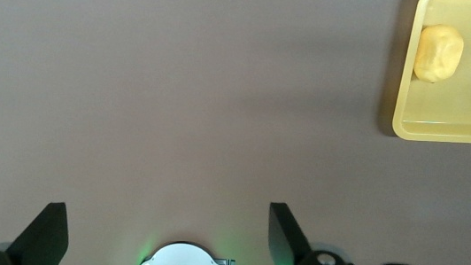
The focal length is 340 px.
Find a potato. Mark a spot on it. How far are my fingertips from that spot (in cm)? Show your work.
Where the fingertips would meet: pixel (168, 225), depth: about 16.4 cm
Potato: pixel (439, 52), depth: about 52.3 cm
Forward = object depth - fingertip depth = 52.3 - 16.4 = 35.9 cm
Right of the fingertips: about 39.4 cm
Down from the fingertips: about -12.9 cm
Total distance = sqrt(forward^2 + right^2 + down^2) = sqrt(35.9^2 + 39.4^2 + (-12.9)^2) = 54.8 cm
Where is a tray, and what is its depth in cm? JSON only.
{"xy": [407, 128], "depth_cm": 59.8}
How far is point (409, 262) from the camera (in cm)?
68.0
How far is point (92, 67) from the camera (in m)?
0.622
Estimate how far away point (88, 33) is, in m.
0.605
